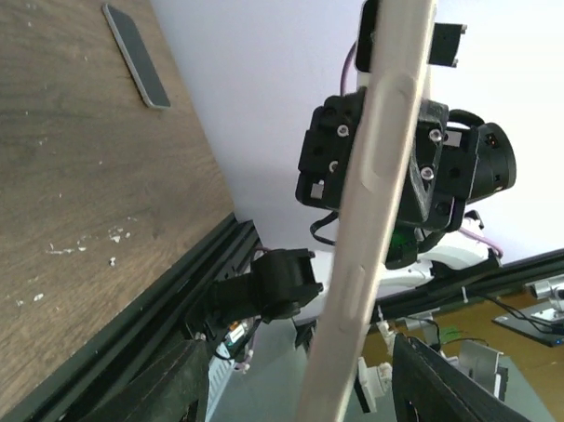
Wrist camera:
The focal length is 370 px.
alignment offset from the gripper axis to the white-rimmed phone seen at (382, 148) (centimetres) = 1.9 to the right / 5.2 up
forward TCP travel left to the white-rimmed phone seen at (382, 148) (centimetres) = 1.4
